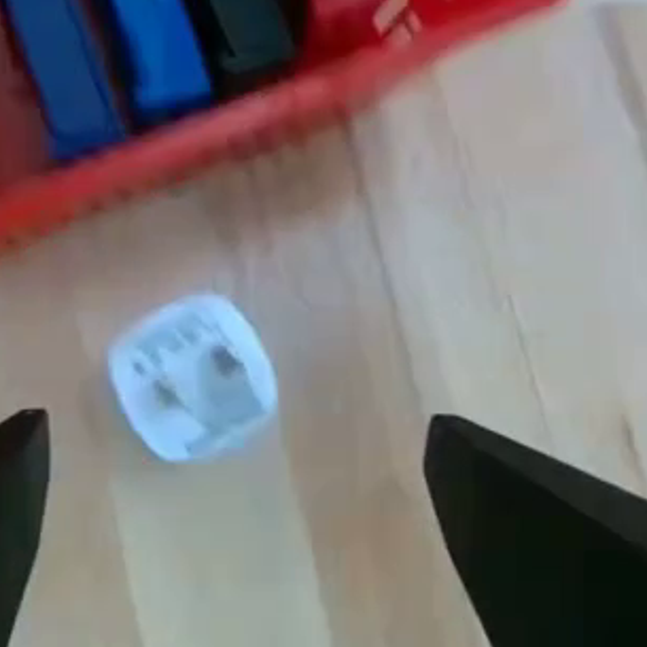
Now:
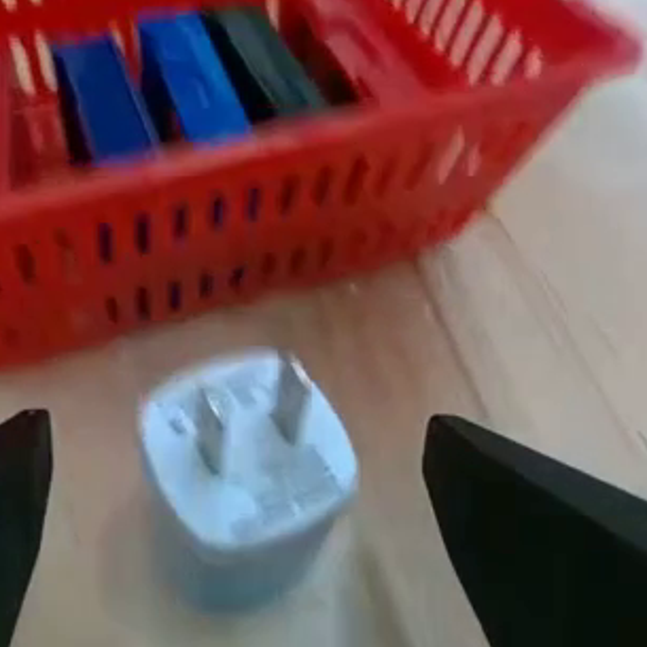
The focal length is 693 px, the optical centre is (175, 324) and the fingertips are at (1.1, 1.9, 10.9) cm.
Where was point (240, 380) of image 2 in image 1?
[189, 324]
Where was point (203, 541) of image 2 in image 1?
[162, 458]
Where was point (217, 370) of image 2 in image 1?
[170, 313]
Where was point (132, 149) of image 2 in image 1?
[87, 103]
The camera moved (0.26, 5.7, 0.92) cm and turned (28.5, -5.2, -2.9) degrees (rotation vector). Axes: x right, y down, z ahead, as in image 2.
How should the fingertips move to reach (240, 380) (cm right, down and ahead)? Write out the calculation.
In image 1: (189, 324)
Lens distortion: small
Corrected for the turn = (189, 324) rotated by (-28.5, 5.2, 2.9) degrees = (250, 704)
Disparity in y = 704 - 380 = 324 px
Pixels from centre = 704 - 324 = 380 px
Depth = (focal length * move down - pixels from centre * move ahead) / disparity = (693 * 5.7 - 380 * 0.92) / 324 = (3950.1 - 349.6) / 324 = 3600.5 / 324 = 11.1 cm
Right of the camera = (x - centre x) * depth / focal length = (240 - 175) * 11.1 / 693 = 1.0 cm
Down from the camera = (y - centre y) * depth / focal length = (380 - 324) * 11.1 / 693 = 0.9 cm
From the fingertips = (right, down, depth) - fingertips = (1.0, 0.9, 11.1) - (1.1, 1.9, 10.9) = (-0.1, -1.0, 0.2) cm
Between the fingers? maybe
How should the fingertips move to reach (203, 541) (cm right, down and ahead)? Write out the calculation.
In image 1: (162, 458)
Lens distortion: small
Corrected for the turn = (162, 458) rotated by (-28.5, 5.2, 2.9) degrees = (212, 896)
Disparity in y = 896 - 541 = 355 px
Pixels from centre = 896 - 324 = 572 px
Depth = (focal length * move down - pixels from centre * move ahead) / disparity = (693 * 5.7 - 572 * 0.92) / 355 = (3950.1 - 526.24) / 355 = 3423.86 / 355 = 9.6 cm
Right of the camera = (x - centre x) * depth / focal length = (203 - 175) * 9.6 / 693 = 0.4 cm
Down from the camera = (y - centre y) * depth / focal length = (541 - 324) * 9.6 / 693 = 3.0 cm
From the fingertips = (right, down, depth) - fingertips = (0.4, 3.0, 9.6) - (1.1, 1.9, 10.9) = (-0.7, 1.1, -1.3) cm
Between the fingers? yes
